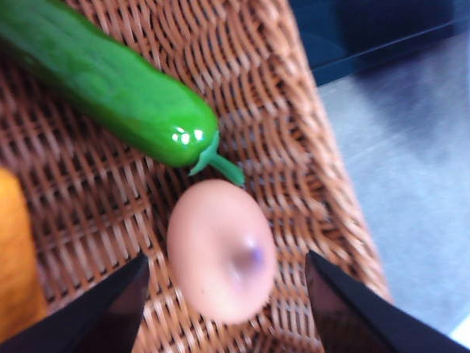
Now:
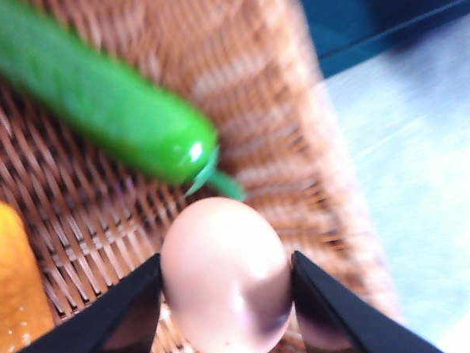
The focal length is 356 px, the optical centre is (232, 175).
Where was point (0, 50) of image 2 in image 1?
[16, 26]
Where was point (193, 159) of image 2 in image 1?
[197, 139]
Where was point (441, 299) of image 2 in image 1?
[426, 309]
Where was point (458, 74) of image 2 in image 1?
[434, 94]
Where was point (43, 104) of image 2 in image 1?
[53, 81]
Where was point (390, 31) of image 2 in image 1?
[372, 50]
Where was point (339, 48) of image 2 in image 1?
[328, 61]
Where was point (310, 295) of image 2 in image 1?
on the gripper
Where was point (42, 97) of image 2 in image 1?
[53, 74]
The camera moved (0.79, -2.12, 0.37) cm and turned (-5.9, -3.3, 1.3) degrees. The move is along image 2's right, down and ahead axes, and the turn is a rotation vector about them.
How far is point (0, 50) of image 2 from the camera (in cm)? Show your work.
Match in image 1: (16, 26)
Lens distortion: small
Corrected for the turn = (16, 26) rotated by (5.9, 3.3, -1.3) degrees = (30, -8)
Parallax in y = -8 - 50 = -58 px
Pixels from centre = -8 - 175 = -183 px
Depth = (focal length * move down - pixels from centre * move ahead) / parallax = (356 * (-2.12) - (-183) * 0.37) / (-58) = (-754.72 - (-67.71)) / (-58) = -687.01 / (-58) = 11.8 cm
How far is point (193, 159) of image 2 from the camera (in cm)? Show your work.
Match in image 1: (197, 139)
Lens distortion: small
Corrected for the turn = (197, 139) rotated by (5.9, 3.3, -1.3) degrees = (216, 102)
Parallax in y = 102 - 159 = -57 px
Pixels from centre = 102 - 175 = -73 px
Depth = (focal length * move down - pixels from centre * move ahead) / parallax = (356 * (-2.12) - (-73) * 0.37) / (-57) = (-754.72 - (-27.01)) / (-57) = -727.71 / (-57) = 12.8 cm
